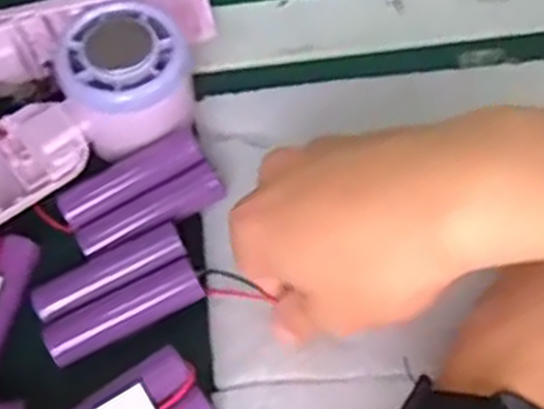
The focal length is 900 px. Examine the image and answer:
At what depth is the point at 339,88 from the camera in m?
0.42

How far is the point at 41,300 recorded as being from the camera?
0.37 m

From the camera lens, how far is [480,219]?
26.0 centimetres

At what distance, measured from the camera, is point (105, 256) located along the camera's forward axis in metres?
0.39

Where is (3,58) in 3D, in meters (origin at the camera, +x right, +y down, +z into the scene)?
(-0.121, -0.066, 0.408)

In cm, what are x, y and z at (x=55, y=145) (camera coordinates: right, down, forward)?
(-9.4, -2.5, 39.2)

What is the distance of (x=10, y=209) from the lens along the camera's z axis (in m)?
0.38

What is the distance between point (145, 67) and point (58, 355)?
12.4 cm

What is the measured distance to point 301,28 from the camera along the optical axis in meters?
0.45

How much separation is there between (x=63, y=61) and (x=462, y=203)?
7.92 inches

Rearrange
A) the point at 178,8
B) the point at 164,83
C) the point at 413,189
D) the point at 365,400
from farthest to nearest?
1. the point at 178,8
2. the point at 164,83
3. the point at 365,400
4. the point at 413,189

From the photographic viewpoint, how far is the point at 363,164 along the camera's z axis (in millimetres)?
277

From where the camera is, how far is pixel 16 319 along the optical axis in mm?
368

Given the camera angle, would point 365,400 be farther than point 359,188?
Yes

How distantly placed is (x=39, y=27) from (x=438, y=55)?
0.628ft

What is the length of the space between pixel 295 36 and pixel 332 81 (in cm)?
4.1

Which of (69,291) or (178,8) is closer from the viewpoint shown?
(69,291)

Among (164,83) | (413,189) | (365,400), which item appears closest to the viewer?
(413,189)

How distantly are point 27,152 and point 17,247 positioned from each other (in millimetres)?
43

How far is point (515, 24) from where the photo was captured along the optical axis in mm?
454

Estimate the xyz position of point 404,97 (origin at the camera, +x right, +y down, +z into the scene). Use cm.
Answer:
(6.2, -5.0, 42.2)
